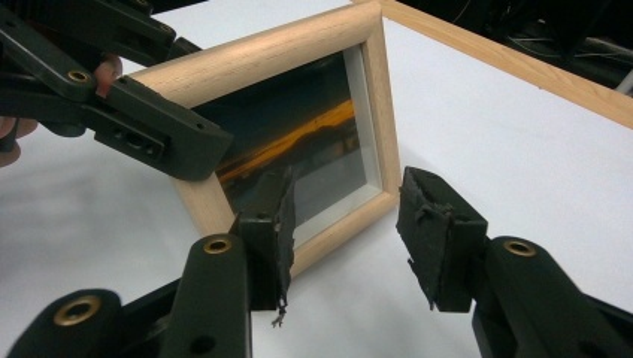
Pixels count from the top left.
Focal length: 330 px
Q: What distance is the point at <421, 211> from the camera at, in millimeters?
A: 82 millimeters or so.
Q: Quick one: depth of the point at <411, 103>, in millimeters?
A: Its depth is about 301 millimeters.
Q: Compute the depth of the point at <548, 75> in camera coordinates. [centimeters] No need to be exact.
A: The depth is 37 centimeters.
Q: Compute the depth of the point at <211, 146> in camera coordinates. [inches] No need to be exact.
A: Depth: 4 inches.
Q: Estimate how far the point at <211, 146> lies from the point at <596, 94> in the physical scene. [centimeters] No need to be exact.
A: 43 centimeters
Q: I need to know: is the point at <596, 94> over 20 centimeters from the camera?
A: yes
